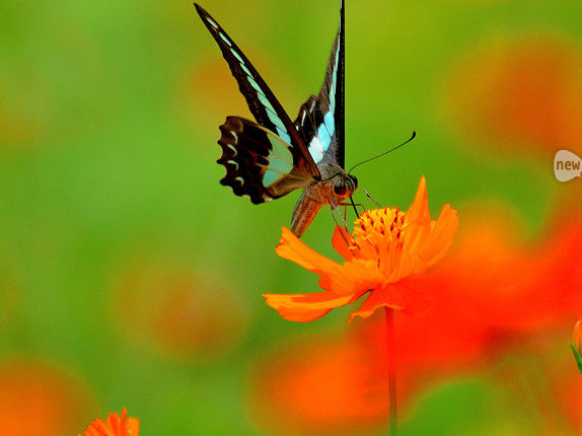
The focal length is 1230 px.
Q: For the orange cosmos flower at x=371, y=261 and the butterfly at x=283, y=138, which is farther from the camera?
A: The butterfly
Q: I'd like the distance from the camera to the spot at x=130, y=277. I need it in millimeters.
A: 389 mm
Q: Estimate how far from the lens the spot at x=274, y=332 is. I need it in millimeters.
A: 364 mm
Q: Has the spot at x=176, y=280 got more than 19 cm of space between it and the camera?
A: Yep
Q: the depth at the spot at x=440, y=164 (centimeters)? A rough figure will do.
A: 39 cm
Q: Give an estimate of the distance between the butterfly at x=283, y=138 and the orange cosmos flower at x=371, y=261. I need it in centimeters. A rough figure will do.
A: 6 cm
